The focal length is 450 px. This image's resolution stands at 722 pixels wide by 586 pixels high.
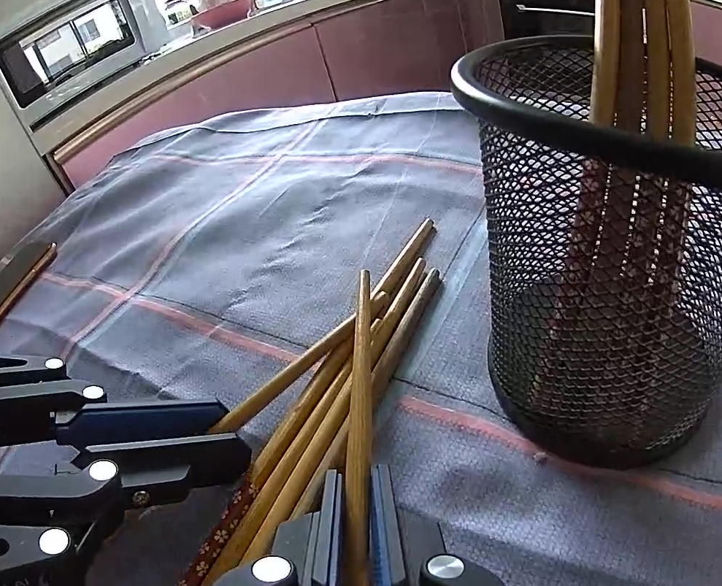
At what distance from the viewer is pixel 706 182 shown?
4.9 cm

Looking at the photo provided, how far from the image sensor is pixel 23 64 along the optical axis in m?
0.61

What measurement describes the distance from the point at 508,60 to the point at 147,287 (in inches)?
8.39

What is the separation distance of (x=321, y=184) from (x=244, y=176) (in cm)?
7.8

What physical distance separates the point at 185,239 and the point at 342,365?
0.512 ft

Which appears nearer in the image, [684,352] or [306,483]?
[684,352]

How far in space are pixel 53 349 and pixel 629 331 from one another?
268mm

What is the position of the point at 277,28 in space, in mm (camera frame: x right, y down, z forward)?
(-186, -634, 913)

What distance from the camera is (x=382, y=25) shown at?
1268 millimetres

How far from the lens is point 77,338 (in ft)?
0.70

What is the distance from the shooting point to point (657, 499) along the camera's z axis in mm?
96

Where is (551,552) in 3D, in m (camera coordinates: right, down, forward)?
(0.050, 0.065, 0.094)

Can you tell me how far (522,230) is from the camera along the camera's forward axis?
0.296 ft

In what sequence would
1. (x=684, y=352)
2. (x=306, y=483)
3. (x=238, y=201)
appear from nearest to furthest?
1. (x=684, y=352)
2. (x=306, y=483)
3. (x=238, y=201)

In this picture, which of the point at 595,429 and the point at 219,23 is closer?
the point at 595,429

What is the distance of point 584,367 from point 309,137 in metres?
0.29

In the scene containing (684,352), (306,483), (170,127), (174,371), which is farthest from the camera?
(170,127)

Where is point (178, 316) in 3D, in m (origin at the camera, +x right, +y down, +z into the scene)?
(-0.089, 0.009, 0.206)

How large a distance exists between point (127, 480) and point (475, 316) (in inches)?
5.14

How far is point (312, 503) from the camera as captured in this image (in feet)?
0.39

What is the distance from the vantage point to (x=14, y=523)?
7.3 centimetres

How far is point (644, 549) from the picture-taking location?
0.09m

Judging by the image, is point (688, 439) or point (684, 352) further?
point (688, 439)
